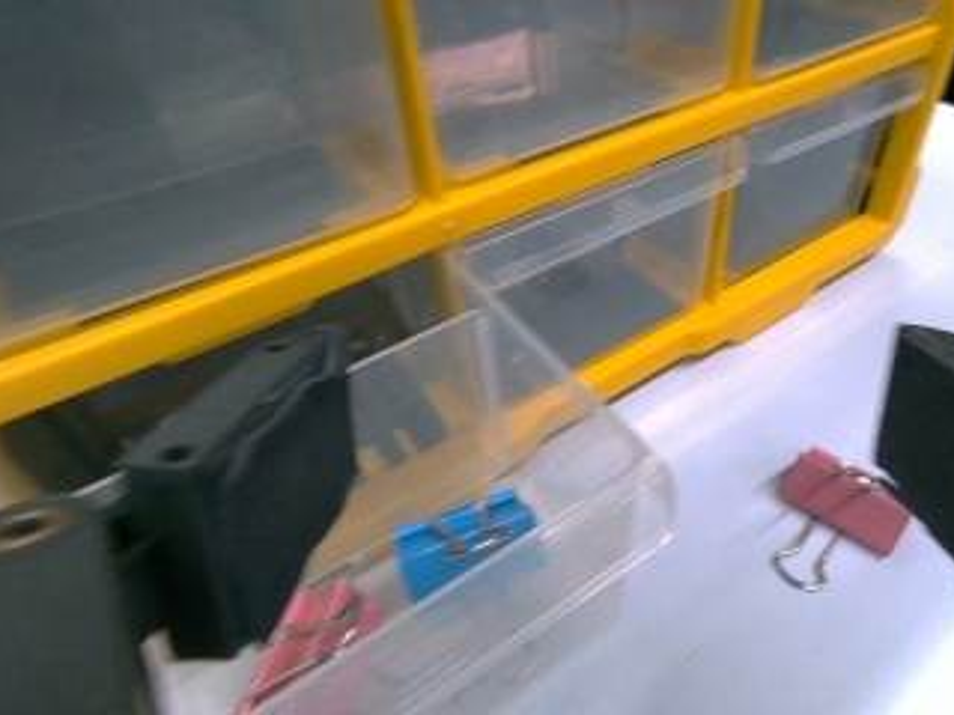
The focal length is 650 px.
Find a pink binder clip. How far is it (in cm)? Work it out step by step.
Position in the image: (848, 501)
Edge pixels: (800, 588), (861, 472)
Apparent size = sqrt((861 - 800)^2 + (588 - 472)^2) = 131 px
Real size: about 4.6 cm
Distance = focal length * real size / apparent size = 650 * 4.6 / 131 = 22.8 cm
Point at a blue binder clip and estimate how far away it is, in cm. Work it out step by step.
Position in the image: (451, 543)
Edge pixels: (401, 569), (516, 500)
Apparent size = sqrt((516 - 401)^2 + (569 - 500)^2) = 134 px
Real size: about 3.8 cm
Distance = focal length * real size / apparent size = 650 * 3.8 / 134 = 18.4 cm
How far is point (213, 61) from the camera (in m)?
0.13
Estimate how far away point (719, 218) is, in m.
0.27
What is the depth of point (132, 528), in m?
0.07
